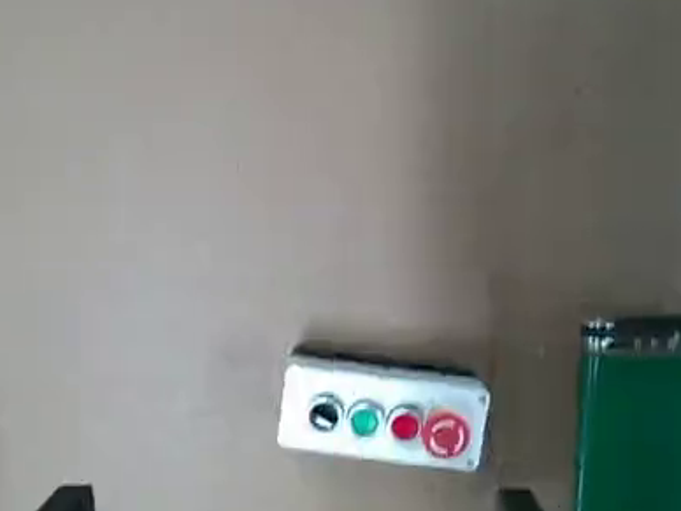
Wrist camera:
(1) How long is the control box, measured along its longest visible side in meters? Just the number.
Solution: 0.171
